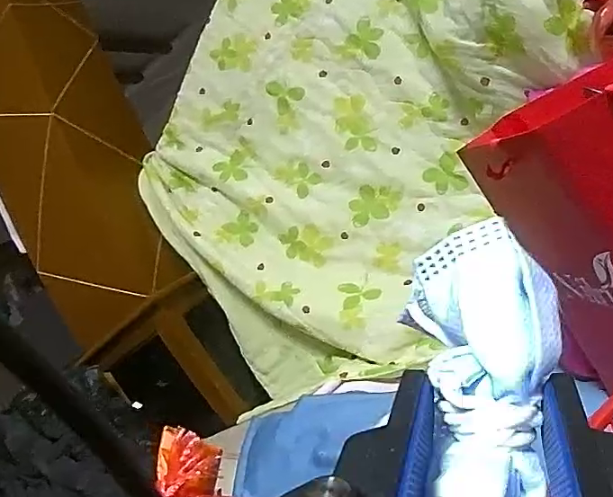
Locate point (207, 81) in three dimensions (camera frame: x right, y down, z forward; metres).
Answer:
(-0.287, -0.440, 1.444)

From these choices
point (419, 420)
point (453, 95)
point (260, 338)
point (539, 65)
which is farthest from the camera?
point (260, 338)

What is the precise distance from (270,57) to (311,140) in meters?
0.24

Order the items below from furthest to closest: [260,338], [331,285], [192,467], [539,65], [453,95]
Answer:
[260,338] > [331,285] > [453,95] > [539,65] > [192,467]

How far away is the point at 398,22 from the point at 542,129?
0.96m

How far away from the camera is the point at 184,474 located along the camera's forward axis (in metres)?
0.23

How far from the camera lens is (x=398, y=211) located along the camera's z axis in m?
1.25

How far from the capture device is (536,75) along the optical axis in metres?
0.80

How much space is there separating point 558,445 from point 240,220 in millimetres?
1360

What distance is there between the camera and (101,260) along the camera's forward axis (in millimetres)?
1437

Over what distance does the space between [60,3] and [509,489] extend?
192.6cm

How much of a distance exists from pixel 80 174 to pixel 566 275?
129.7 centimetres

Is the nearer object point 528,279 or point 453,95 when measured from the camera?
point 528,279

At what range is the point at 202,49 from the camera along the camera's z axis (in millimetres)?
1442

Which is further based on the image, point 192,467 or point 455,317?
point 192,467

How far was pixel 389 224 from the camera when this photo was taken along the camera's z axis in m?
1.26

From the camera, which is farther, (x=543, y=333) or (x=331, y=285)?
(x=331, y=285)

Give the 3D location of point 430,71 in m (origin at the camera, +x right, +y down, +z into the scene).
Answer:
(0.260, -0.392, 1.157)

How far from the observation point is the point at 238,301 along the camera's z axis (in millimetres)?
1479

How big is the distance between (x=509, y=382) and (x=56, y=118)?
5.072 feet

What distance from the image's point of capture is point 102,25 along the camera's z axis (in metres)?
3.38

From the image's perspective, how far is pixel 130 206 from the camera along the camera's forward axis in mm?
1496

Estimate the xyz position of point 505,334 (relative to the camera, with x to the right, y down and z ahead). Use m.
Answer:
(0.041, 0.018, 0.110)
